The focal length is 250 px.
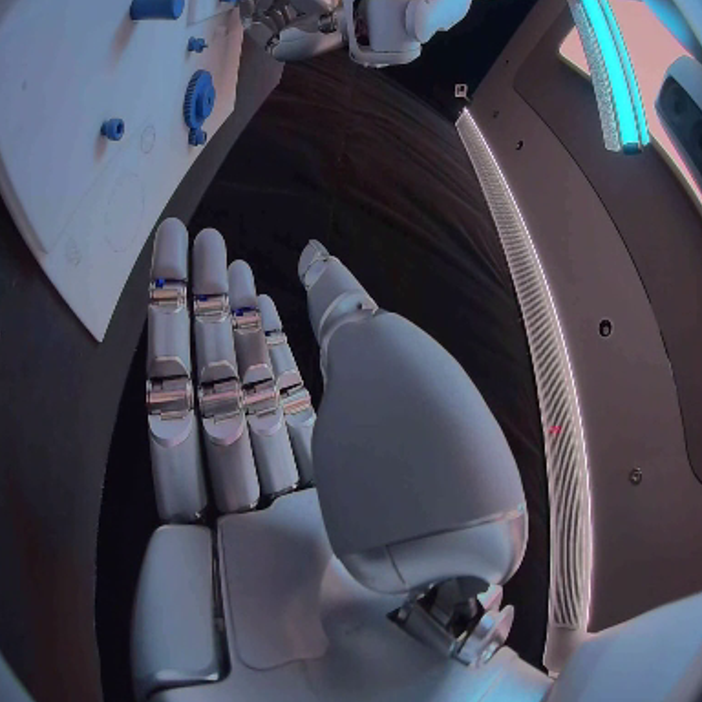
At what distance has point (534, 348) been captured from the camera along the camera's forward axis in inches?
62.06

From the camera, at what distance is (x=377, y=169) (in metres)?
1.162

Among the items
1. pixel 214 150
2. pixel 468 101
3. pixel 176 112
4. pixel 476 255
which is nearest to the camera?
pixel 176 112

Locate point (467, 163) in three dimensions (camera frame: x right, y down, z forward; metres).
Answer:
(1.253, -1.583, 2.148)

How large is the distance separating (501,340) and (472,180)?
149.2 centimetres

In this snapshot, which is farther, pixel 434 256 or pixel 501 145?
pixel 501 145

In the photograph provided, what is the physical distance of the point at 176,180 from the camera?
0.236 metres

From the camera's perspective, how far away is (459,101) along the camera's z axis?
2245 mm

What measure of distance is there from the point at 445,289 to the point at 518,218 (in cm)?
132.8

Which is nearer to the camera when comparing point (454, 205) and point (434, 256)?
point (434, 256)

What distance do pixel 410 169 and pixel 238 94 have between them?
131.3 centimetres

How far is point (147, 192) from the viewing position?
0.601 ft

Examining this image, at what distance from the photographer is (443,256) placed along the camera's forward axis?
1278 mm

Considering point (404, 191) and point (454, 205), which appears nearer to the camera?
point (404, 191)

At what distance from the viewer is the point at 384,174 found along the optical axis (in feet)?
3.893

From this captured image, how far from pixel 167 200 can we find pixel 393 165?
4.457 ft

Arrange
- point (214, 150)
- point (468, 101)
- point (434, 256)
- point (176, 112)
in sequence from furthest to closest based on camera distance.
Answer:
point (468, 101) → point (434, 256) → point (214, 150) → point (176, 112)

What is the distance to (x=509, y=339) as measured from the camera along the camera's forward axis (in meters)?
1.472

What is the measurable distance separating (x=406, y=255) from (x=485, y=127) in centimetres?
223.0

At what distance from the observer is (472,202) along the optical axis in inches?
72.60

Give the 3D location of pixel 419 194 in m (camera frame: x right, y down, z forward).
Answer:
(0.420, -0.753, 1.334)

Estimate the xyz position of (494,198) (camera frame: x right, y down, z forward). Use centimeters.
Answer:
(142.7, -118.9, 199.9)

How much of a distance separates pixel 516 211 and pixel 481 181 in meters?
0.571
